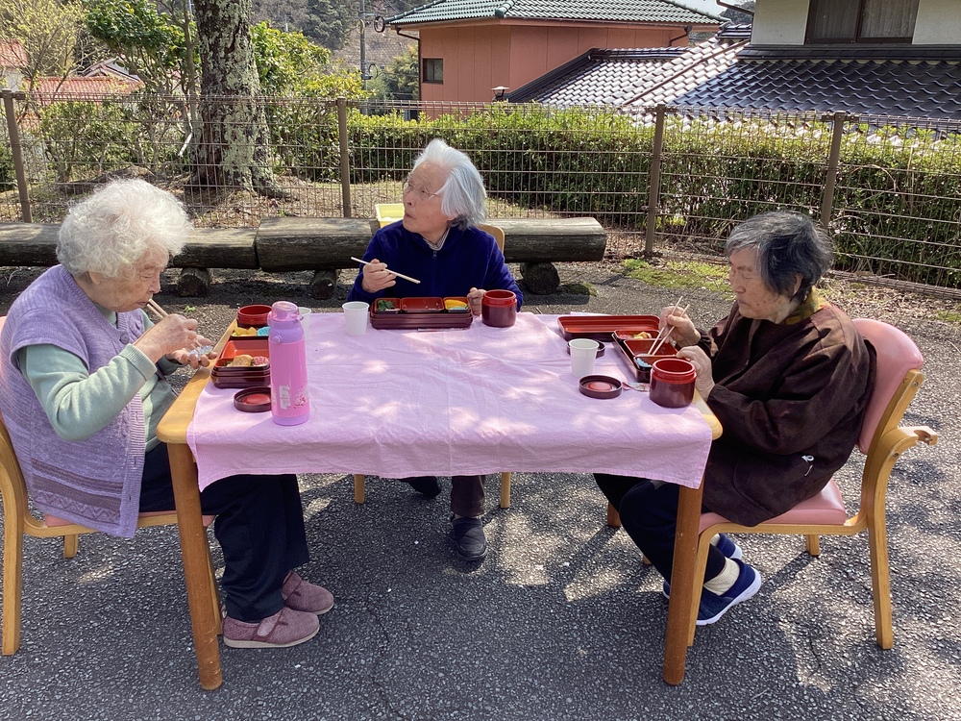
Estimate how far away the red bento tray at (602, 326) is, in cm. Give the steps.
Edge pixels: (560, 327), (658, 327)
Actual span ≈ 34.8 cm
Apparent span = 658 - 560 = 98 px
Focal length ≈ 760 px
Depth = focal length * actual span / apparent span = 760 * 34.8 / 98 = 269.9 cm
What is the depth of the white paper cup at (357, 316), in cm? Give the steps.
Edge pixels: (355, 301), (355, 336)
Actual span ≈ 12.1 cm
Apparent span = 336 - 301 = 35 px
Depth = focal length * actual span / apparent span = 760 * 12.1 / 35 = 262.7 cm
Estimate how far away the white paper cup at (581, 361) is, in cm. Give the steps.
Edge pixels: (579, 338), (579, 379)
Actual span ≈ 12.0 cm
Apparent span = 379 - 338 = 41 px
Depth = focal length * actual span / apparent span = 760 * 12.0 / 41 = 222.4 cm
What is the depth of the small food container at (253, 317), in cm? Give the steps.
Edge pixels: (237, 311), (270, 311)
Actual span ≈ 11.5 cm
Apparent span = 270 - 237 = 33 px
Depth = focal length * actual span / apparent span = 760 * 11.5 / 33 = 264.8 cm
